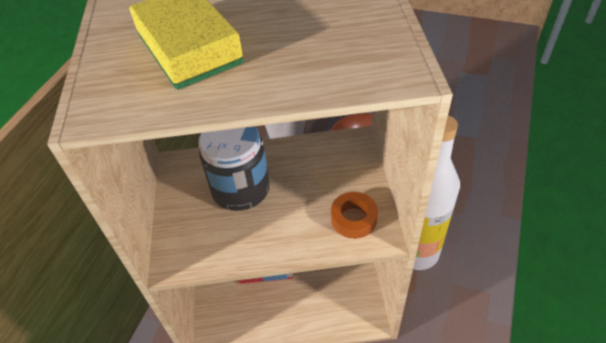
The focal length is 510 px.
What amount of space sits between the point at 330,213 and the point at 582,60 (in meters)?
1.94

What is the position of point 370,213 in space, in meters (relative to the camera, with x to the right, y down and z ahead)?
(0.079, 0.049, 0.599)

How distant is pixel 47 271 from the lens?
1.02 metres

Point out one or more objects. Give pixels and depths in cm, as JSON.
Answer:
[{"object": "jar", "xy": [235, 167], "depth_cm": 57.2}, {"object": "sponge", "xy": [187, 36], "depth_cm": 41.7}]

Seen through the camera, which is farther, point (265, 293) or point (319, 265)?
point (265, 293)

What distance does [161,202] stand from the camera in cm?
64.9

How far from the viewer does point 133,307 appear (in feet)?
4.54

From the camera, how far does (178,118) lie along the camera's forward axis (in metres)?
0.40

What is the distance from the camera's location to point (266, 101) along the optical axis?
15.98 inches

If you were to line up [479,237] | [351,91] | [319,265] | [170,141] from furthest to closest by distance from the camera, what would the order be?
[170,141] → [479,237] → [319,265] → [351,91]

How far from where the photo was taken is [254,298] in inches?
32.19

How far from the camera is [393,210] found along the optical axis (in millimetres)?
623

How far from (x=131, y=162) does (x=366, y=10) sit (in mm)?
305

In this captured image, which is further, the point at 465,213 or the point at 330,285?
the point at 465,213

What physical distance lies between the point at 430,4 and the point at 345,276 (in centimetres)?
80.2

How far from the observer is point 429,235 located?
76.5 cm

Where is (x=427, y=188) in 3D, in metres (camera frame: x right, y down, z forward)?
(0.119, 0.016, 0.490)

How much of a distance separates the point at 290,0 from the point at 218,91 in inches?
5.61
